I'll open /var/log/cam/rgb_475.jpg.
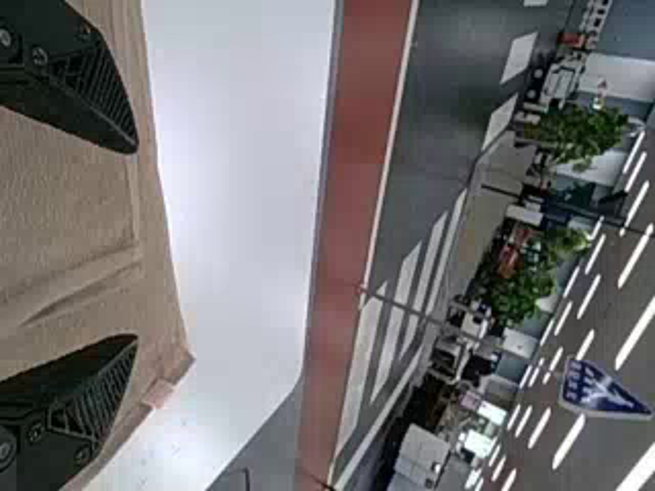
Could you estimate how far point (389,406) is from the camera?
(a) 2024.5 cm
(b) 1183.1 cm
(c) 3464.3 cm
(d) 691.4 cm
(d)
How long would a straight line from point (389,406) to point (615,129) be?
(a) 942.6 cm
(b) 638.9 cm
(b)
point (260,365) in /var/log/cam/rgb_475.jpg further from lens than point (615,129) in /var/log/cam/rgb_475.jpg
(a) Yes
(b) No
(b)
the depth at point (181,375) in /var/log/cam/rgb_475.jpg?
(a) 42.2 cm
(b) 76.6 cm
(a)
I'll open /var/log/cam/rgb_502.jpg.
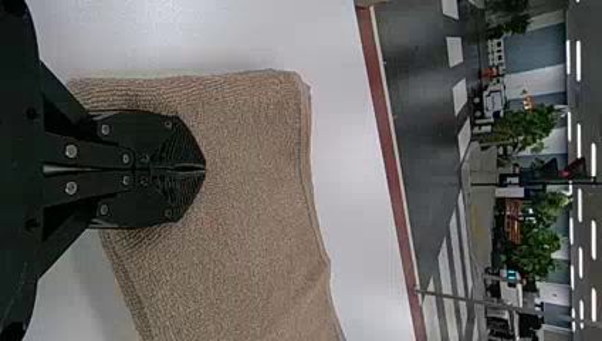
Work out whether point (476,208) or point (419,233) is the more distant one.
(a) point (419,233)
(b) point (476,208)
(b)
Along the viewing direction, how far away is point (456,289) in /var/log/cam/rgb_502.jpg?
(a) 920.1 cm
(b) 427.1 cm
(b)
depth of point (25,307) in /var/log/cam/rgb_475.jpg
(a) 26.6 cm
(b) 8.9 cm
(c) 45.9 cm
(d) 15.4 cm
(a)
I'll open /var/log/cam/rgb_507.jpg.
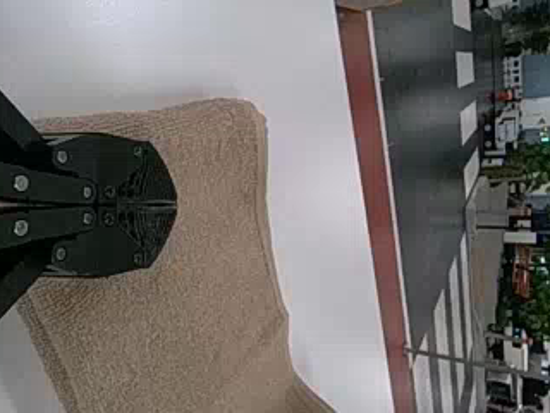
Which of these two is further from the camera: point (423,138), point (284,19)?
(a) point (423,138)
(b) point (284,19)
(a)
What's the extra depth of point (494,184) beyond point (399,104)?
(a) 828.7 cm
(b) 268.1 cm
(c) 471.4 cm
(c)
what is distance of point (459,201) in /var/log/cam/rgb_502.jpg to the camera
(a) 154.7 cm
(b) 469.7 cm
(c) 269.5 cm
(b)
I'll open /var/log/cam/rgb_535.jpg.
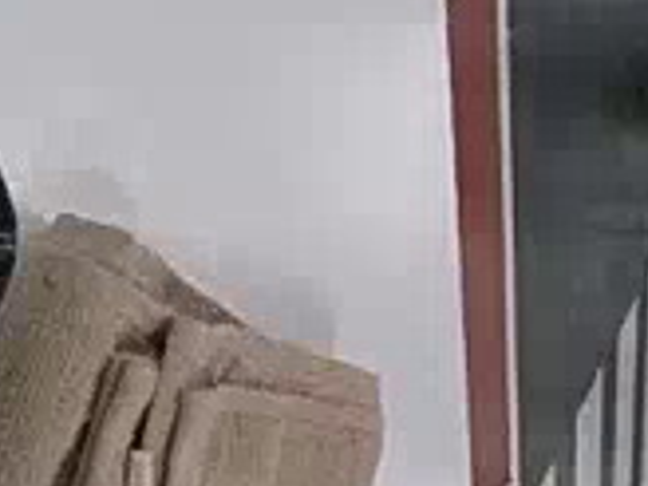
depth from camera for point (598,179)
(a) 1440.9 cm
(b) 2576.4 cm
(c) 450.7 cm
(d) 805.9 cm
(c)
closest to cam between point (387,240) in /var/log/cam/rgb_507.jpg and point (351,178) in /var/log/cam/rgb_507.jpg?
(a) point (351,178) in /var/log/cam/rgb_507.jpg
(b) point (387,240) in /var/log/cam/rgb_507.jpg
(a)
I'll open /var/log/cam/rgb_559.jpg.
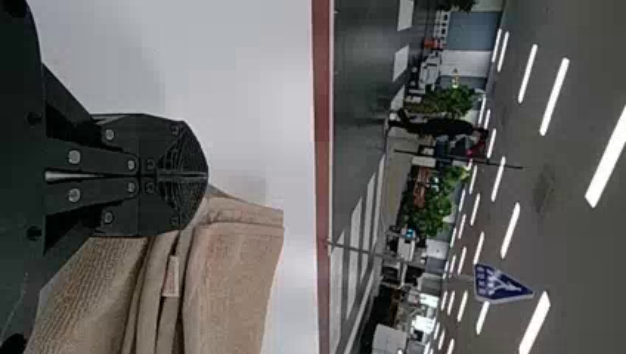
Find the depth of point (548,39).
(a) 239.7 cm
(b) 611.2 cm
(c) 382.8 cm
(b)
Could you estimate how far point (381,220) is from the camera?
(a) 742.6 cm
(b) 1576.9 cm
(a)
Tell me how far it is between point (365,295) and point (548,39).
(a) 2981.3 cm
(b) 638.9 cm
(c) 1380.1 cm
(b)
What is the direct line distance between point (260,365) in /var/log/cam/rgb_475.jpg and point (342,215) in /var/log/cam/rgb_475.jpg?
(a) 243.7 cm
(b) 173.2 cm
(a)
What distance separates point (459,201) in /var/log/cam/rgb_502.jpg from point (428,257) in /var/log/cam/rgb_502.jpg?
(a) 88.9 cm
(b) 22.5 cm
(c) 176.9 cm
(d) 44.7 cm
(c)
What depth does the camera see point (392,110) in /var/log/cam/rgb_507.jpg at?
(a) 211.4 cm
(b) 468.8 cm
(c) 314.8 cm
(c)
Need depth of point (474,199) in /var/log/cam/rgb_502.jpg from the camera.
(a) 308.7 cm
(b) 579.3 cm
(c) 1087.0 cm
(b)
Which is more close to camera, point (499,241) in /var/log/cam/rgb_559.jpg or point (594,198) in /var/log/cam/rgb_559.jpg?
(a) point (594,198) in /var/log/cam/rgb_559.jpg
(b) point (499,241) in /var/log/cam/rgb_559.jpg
(a)
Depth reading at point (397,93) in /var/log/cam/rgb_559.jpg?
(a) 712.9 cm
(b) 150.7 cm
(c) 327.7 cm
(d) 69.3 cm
(a)
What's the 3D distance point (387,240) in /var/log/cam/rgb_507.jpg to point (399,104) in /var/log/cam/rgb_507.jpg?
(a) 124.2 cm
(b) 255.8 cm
(a)
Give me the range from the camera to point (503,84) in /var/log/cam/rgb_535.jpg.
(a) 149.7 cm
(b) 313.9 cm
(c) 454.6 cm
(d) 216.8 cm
(b)
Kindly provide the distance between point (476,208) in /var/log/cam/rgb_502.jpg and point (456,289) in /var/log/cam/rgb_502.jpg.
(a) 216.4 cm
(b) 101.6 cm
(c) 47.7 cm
(a)
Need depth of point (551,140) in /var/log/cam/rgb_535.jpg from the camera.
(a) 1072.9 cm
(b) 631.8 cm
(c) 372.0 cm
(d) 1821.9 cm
(c)
